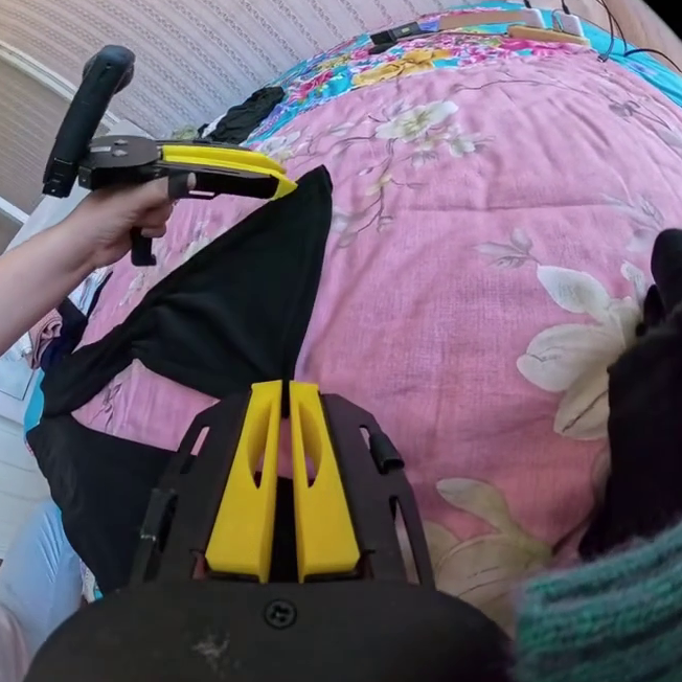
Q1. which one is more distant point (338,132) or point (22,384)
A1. Point (22,384).

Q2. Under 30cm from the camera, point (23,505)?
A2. Nope.

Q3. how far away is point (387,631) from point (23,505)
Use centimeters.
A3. 177.0cm.

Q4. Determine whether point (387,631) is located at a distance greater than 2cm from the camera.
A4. Yep.

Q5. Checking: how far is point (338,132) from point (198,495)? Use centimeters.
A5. 39.9cm.

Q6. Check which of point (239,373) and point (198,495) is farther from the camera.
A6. Point (239,373).

